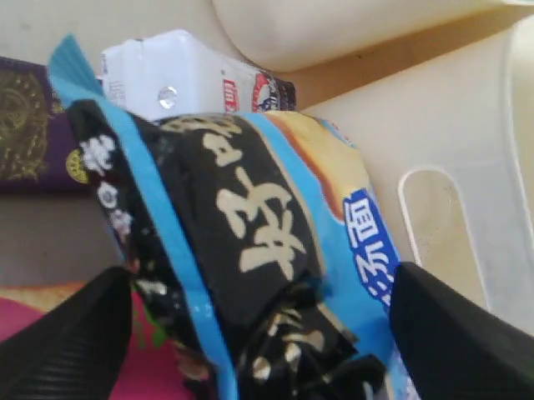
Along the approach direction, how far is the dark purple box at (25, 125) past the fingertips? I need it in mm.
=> about 48 millimeters
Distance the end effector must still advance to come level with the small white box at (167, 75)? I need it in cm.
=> about 4.9 centimeters
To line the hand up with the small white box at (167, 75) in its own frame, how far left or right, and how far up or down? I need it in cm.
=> left by 3.4 centimeters, up by 5.7 centimeters
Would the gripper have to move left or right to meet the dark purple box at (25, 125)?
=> left
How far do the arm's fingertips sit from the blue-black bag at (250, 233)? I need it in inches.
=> about 1.4 inches
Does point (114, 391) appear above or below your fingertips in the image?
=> below
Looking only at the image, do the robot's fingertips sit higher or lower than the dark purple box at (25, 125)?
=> lower
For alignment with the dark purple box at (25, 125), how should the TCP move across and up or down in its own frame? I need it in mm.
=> left by 86 millimeters, up by 39 millimeters
